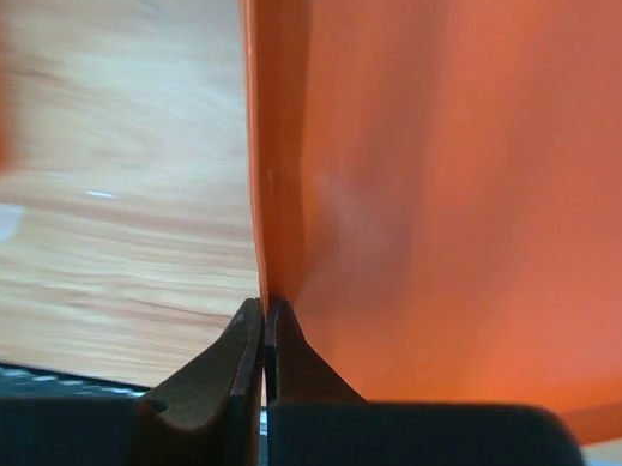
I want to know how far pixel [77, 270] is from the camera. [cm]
30.5 cm
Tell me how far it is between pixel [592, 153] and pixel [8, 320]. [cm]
35.1 cm
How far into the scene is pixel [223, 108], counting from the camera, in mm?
250 mm
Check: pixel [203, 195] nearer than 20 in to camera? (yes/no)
Yes
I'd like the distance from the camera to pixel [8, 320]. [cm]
33.1 cm
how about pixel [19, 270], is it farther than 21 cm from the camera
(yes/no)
Yes
